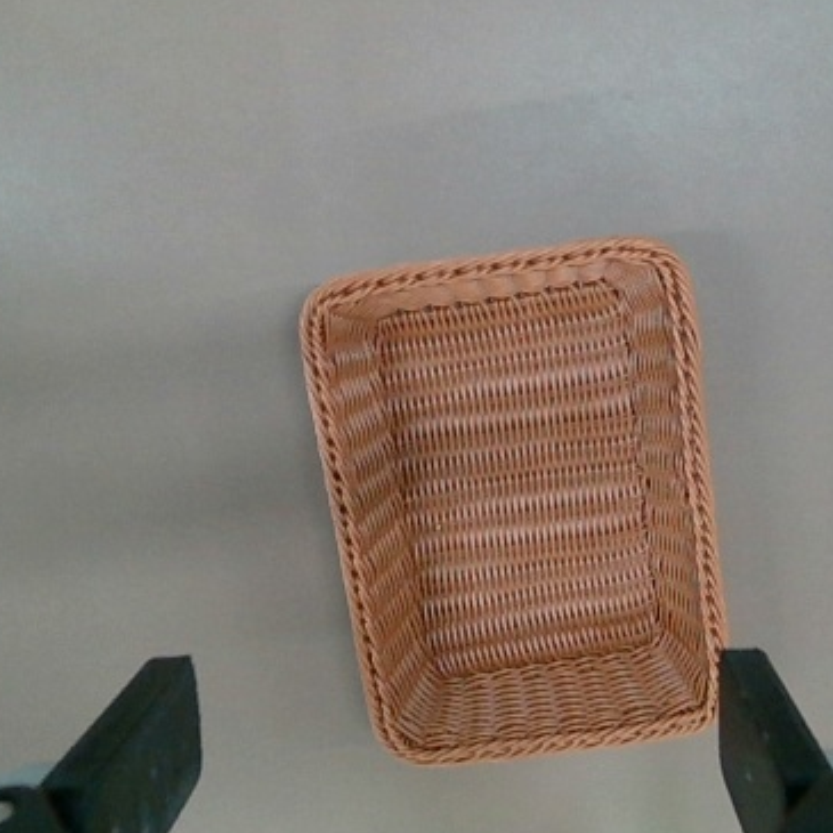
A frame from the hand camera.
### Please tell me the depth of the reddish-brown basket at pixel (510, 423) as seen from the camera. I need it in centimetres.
61.5 centimetres

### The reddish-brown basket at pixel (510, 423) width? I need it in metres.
0.241 metres

